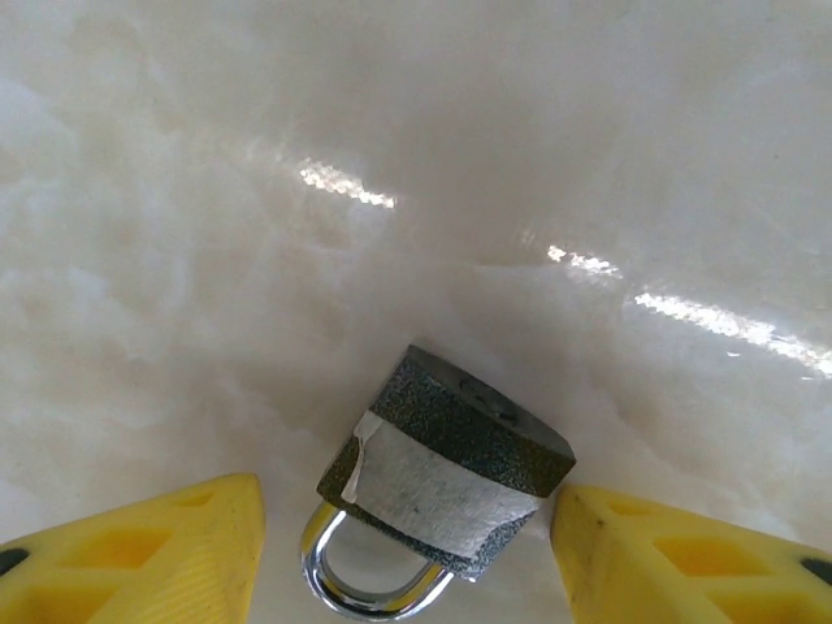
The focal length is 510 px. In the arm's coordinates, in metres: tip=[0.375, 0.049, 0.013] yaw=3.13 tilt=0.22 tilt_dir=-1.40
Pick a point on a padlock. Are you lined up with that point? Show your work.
Padlock: pixel (450, 473)
Going straight down, the gripper lands at: (411, 502)
Offset right in the image ≈ 0.007 m
Offset up in the image ≈ 0.013 m
Image right, in the arm's axes = (cos(yaw), sin(yaw)) = (cos(3.13), sin(3.13)) = (-1.000, 0.012)
Image up, in the arm's axes = (-sin(yaw), cos(yaw)) = (-0.012, -1.000)
Move = offset right × image right + offset up × image up = 0.007 × (-1.000, 0.012) + 0.013 × (-0.012, -1.000) = (-0.007, -0.013) m
New position = tip + move = (0.375, 0.049) + (-0.007, -0.013) = (0.368, 0.036) m
Distance to move = √((-0.007)² + (-0.013)²) = 0.015 m
Lined up (within 0.02 m)? 0.015 < 0.02, so yes
